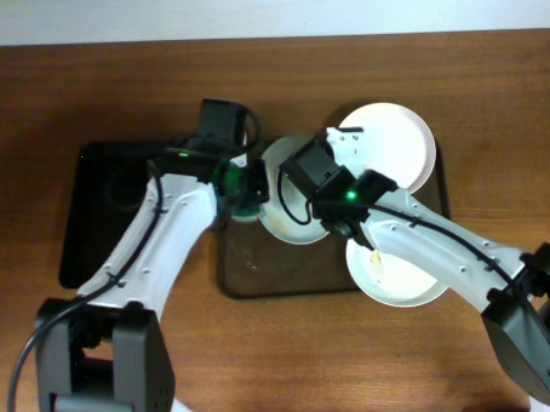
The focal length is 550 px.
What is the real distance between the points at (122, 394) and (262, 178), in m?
0.394
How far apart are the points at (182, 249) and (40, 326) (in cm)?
14.2
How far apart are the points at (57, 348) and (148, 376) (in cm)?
7.5
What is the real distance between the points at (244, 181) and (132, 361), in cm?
35.4
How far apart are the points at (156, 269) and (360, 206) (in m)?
0.222
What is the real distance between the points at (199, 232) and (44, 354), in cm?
18.7
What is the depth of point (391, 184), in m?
0.609
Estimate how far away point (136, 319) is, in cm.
43.4
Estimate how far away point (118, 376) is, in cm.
43.8
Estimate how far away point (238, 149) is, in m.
0.695
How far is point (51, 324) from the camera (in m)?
0.433
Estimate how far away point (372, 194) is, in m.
0.610
